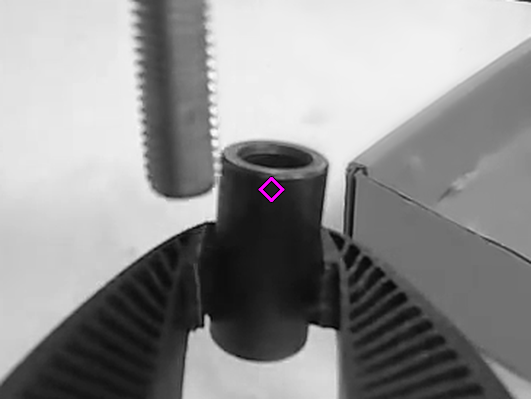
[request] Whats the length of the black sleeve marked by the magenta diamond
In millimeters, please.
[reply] 42
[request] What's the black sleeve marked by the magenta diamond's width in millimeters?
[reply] 20
